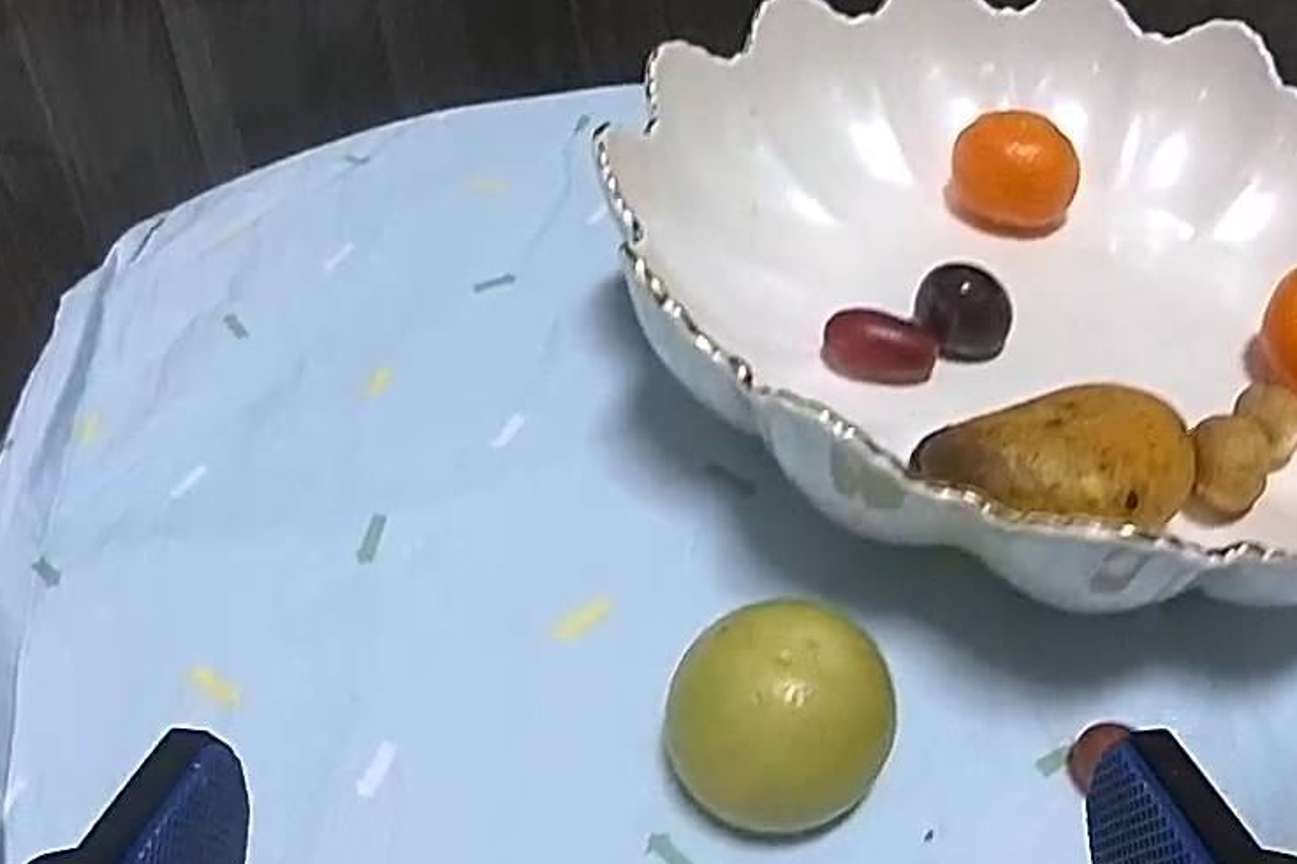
To drag a selection box from the center of the red date at pixel column 879, row 349 to the center of the green round fruit at pixel column 782, row 699 in top-origin pixel coordinates, would the y displacement be negative or positive?
Answer:
positive
Towing the red date at pixel column 879, row 349 and the green round fruit at pixel column 782, row 699 away from the lens together, is the green round fruit at pixel column 782, row 699 the trailing one?
Answer:
yes
A rope from the camera is just long enough to reach the dark grape at pixel column 967, row 310. Would it reach the green round fruit at pixel column 782, row 699 too?
Answer:
yes
Panning which way, left or right, would bring the red date at pixel column 879, row 349 through the centre of the view before it exits?
Answer:
right
If detections are sorted by top-left-origin y in descending order, which comes first, the green round fruit at pixel column 782, row 699 or the dark grape at pixel column 967, row 310?
Answer:
the green round fruit
